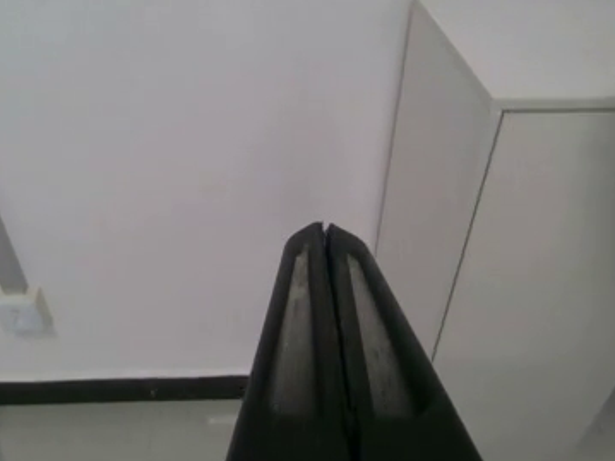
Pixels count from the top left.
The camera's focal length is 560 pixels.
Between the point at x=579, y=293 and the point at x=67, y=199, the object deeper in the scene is the point at x=67, y=199.
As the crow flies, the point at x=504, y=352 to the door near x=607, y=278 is 13.6 cm.
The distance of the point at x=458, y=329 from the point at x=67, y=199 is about 57.2 cm.
